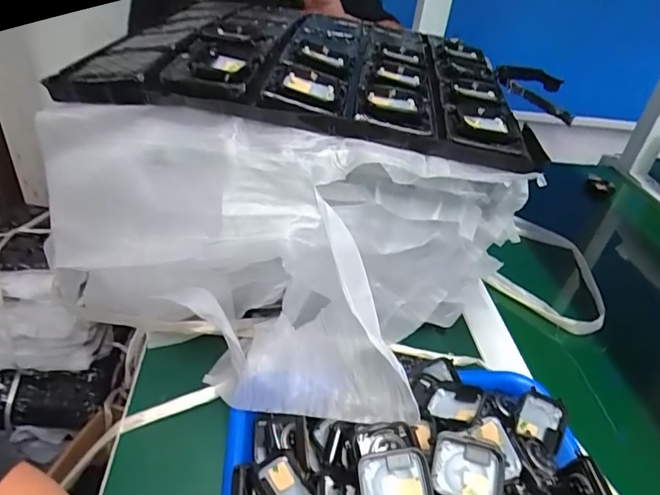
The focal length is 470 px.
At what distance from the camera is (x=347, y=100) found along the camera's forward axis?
1.161 ft

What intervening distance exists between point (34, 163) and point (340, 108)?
120.8cm

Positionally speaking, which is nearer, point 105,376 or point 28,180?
point 105,376

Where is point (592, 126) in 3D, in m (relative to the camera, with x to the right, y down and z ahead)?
(0.745, -0.344, 1.325)

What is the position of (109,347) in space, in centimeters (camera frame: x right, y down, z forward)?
(-47.8, 21.8, 104.4)

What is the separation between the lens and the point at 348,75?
0.368m

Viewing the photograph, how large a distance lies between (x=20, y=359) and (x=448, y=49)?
91.4 cm

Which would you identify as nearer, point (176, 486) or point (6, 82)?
point (176, 486)

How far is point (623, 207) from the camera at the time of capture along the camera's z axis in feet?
2.722

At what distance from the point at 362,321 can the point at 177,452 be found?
194mm

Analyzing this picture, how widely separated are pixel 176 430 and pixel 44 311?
0.660 meters

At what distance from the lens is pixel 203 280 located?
0.366 metres

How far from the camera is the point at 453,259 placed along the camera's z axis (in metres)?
0.382

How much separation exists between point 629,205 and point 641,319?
36.19 inches

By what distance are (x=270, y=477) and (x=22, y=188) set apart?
1.253 metres

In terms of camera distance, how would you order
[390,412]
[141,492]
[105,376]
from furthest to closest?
[105,376] > [141,492] > [390,412]

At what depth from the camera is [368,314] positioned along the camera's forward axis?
317 millimetres

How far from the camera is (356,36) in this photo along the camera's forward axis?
46.3cm

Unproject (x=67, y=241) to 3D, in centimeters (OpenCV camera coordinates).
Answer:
(-19.3, -0.5, 35.5)

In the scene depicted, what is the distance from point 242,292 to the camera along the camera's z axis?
1.273 ft

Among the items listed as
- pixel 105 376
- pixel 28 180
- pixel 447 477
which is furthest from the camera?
pixel 28 180

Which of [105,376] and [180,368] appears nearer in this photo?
[180,368]

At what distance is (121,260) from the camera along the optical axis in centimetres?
35.0
